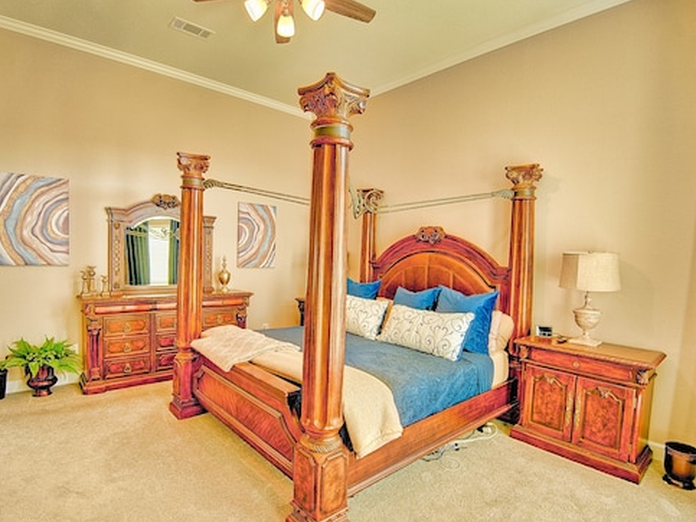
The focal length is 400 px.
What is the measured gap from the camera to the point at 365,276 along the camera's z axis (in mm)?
4918

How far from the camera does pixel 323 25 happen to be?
3.66m

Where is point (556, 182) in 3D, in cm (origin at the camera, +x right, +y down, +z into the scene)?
(180, -68, 356)

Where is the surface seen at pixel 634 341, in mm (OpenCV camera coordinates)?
(2156, 609, 3103)

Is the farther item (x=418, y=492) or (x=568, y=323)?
(x=568, y=323)

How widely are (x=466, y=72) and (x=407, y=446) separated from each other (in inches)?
144

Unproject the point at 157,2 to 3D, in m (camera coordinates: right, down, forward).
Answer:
(-1.60, -2.16, 3.28)

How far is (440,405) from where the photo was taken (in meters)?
2.68

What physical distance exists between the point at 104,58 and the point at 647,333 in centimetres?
554

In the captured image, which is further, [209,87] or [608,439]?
[209,87]

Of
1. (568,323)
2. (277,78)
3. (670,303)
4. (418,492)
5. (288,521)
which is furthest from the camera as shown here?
(277,78)

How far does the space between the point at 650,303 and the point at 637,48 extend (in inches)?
76.4

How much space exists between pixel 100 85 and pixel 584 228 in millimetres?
4845

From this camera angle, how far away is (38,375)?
3525mm

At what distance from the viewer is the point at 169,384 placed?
4.03 m

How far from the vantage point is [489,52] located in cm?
403

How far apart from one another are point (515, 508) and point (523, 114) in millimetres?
3225

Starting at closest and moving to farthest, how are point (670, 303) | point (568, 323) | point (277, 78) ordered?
point (670, 303)
point (568, 323)
point (277, 78)

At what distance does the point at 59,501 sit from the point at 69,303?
7.80ft

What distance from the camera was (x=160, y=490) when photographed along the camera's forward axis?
7.38ft

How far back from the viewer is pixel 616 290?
2970 millimetres

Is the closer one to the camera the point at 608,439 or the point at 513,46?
the point at 608,439

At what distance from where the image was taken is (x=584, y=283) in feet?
9.63
